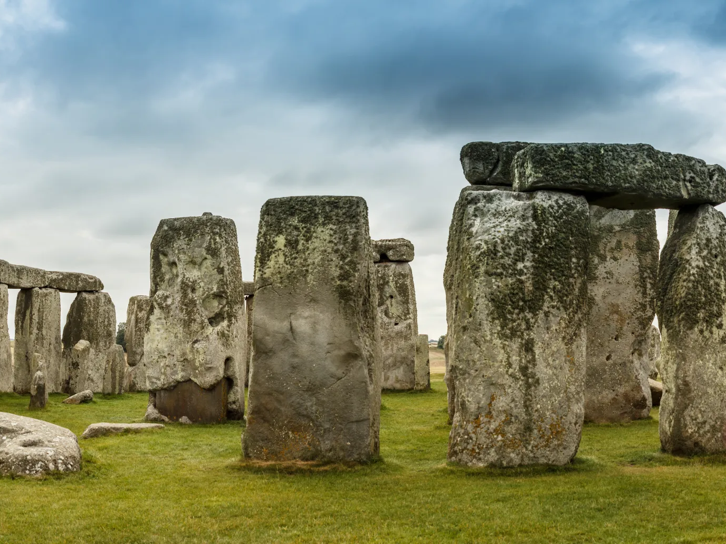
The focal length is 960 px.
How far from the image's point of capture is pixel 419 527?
7.92m

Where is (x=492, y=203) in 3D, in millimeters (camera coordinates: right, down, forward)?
(1399, -749, 10320)

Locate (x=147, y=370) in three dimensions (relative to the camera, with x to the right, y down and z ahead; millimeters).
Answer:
(-3671, 1699, 17152)

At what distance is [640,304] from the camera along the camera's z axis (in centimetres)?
1574

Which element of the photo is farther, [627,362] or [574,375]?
[627,362]

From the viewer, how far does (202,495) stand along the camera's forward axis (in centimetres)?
951

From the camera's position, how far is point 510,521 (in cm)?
795

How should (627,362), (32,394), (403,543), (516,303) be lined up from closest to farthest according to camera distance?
(403,543), (516,303), (627,362), (32,394)

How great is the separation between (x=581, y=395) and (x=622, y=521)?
8.83ft

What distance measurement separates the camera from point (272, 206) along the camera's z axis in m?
11.3

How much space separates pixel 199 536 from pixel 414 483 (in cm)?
267

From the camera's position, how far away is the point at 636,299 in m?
15.8

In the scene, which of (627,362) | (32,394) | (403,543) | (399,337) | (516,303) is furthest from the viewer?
(399,337)

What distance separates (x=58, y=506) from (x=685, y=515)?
5601mm

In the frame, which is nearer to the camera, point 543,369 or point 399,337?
point 543,369

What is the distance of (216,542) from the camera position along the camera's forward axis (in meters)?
7.63

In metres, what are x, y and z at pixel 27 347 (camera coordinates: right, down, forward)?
(-8.13, 1.85, 24.67)

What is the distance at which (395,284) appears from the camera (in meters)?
26.3

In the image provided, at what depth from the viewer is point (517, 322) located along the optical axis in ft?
33.0

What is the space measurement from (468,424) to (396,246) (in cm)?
1681

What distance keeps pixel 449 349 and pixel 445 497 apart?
28.2 ft

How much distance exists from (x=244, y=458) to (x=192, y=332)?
19.5 feet
